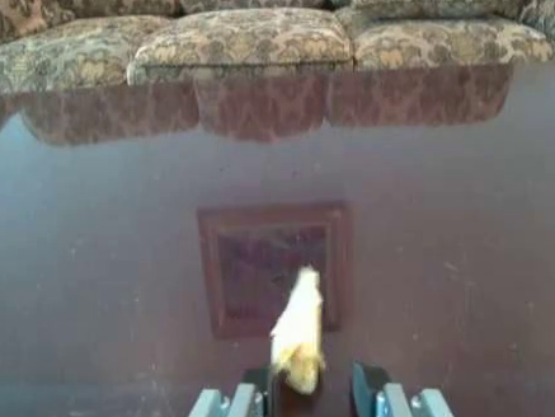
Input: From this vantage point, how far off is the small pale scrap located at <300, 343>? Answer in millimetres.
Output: approximately 218 millimetres
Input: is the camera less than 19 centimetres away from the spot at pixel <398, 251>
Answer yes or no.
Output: no
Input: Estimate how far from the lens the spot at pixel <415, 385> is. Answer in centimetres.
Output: approximately 21.3 centimetres
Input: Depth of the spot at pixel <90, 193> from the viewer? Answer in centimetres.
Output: approximately 40.2 centimetres
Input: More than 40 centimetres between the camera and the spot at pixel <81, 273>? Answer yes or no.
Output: no
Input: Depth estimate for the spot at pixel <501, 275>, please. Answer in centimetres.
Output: approximately 27.7 centimetres
